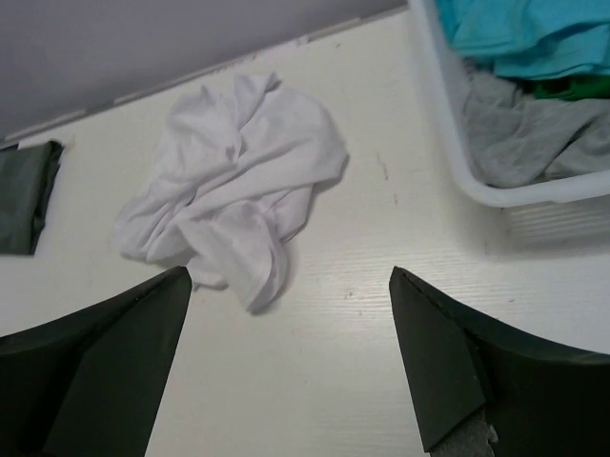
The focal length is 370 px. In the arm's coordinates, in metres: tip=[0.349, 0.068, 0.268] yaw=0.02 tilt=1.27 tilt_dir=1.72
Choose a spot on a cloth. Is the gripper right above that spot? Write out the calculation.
Cloth: at (244, 154)
Spot straight below the gripper: (395, 334)
Error right in the image ≈ -0.161 m
Error up in the image ≈ 0.214 m
Image right, in the arm's axes = (cos(yaw), sin(yaw)) = (cos(0.02), sin(0.02)) = (1.000, 0.020)
Image up, in the arm's axes = (-sin(yaw), cos(yaw)) = (-0.020, 1.000)
Move = error right · image right + error up · image up = -0.161 · (1.000, 0.020) + 0.214 · (-0.020, 1.000) = (-0.165, 0.211) m
New position = tip + move = (0.349, 0.068) + (-0.165, 0.211) = (0.184, 0.279) m
Distance to move = √((-0.165)² + 0.211²) = 0.268 m
Lined up (within 0.02 m)? 0.268 ≥ 0.02, so no
